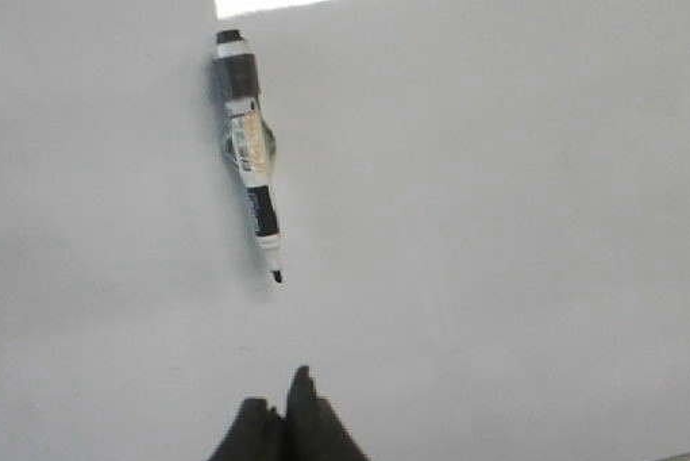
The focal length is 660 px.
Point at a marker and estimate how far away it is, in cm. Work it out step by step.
Location: (250, 145)
Opposite edges: (236, 30), (261, 248)
Apparent size = sqrt((261 - 236)^2 + (248 - 30)^2) = 219 px
Real size: about 11.7 cm
Depth = focal length * real size / apparent size = 660 * 11.7 / 219 = 35.3 cm
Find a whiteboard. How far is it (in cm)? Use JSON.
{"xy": [498, 188], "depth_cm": 41.8}
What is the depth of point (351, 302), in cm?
43.1
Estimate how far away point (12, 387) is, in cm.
41.5
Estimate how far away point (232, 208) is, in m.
0.398
